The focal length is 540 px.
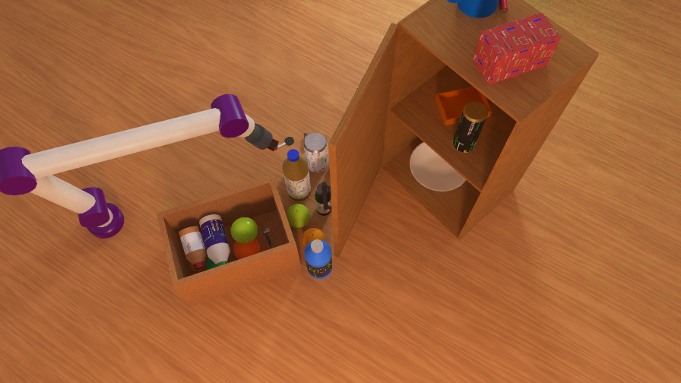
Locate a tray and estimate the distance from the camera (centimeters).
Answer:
[457, 102], 132.9 centimeters

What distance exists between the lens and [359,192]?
1.391 m

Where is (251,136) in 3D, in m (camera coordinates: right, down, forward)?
(-0.232, -0.143, 1.408)

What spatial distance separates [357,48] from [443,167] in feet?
1.696

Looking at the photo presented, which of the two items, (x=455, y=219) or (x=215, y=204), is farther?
(x=455, y=219)

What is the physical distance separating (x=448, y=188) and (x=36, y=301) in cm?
114.1

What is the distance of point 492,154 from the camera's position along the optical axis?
126.6 centimetres

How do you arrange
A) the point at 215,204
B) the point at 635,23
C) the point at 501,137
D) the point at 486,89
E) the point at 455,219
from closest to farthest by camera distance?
the point at 486,89, the point at 501,137, the point at 215,204, the point at 455,219, the point at 635,23

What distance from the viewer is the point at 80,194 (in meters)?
1.344

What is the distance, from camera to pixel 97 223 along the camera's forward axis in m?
1.425

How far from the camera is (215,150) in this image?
161.7 centimetres

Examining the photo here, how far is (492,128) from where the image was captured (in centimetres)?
129.8

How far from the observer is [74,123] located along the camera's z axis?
1.664 m

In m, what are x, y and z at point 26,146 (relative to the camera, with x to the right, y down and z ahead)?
(-0.944, -0.136, 1.628)

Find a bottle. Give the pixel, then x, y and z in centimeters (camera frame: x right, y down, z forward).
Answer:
(296,176), at (-11.4, -3.9, 141.1)

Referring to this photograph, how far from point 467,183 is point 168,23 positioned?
1133 millimetres

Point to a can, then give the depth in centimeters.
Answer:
[316, 152], 147.5 centimeters

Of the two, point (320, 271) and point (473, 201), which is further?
point (473, 201)

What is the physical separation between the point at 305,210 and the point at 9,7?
1.324 meters

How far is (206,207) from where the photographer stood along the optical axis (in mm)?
1376
